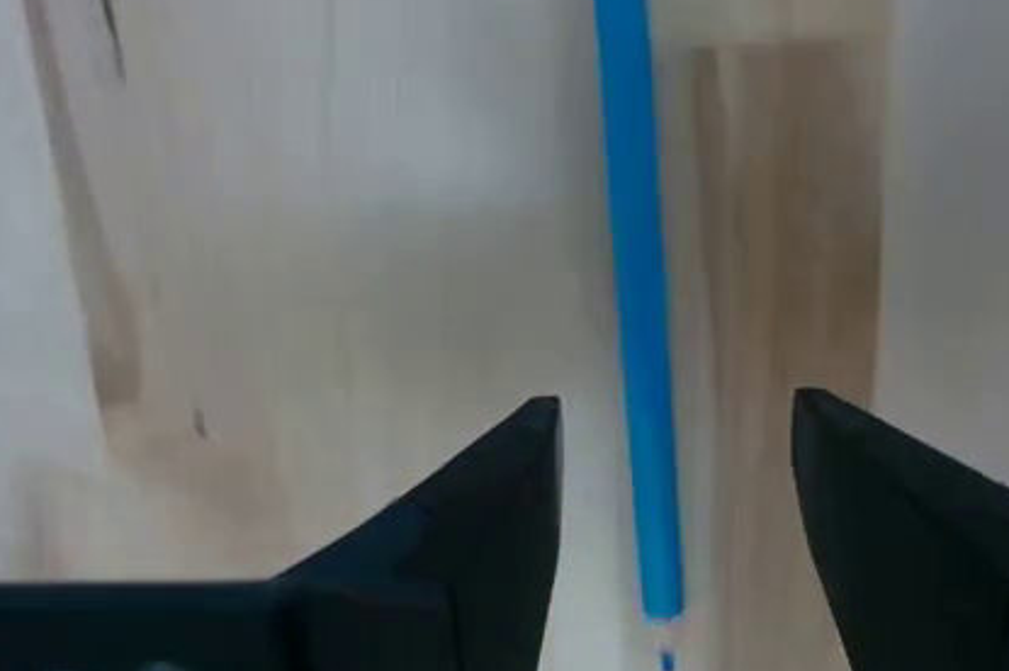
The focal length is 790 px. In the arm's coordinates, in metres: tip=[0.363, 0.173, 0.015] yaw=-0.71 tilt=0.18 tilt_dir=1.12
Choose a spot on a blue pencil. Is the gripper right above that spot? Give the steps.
Blue pencil: pixel (626, 232)
Where the gripper would land: (670, 388)
Offset right in the picture: about -0.007 m
Offset up in the picture: about 0.025 m
Picture right, in the arm's axes = (cos(yaw), sin(yaw)) = (cos(-0.71), sin(-0.71)) = (0.758, -0.652)
Picture up, in the arm's axes = (-sin(yaw), cos(yaw)) = (0.652, 0.758)
Move = offset right * picture right + offset up * picture up = -0.007 * (0.758, -0.652) + 0.025 * (0.652, 0.758) = (0.011, 0.024) m
Goal = tip + move = (0.363, 0.173) + (0.011, 0.024) = (0.374, 0.197) m
Distance to move = sqrt(0.011^2 + 0.024^2) = 0.026 m
Lined up (within 0.02 m)? 0.026 >= 0.02, so no
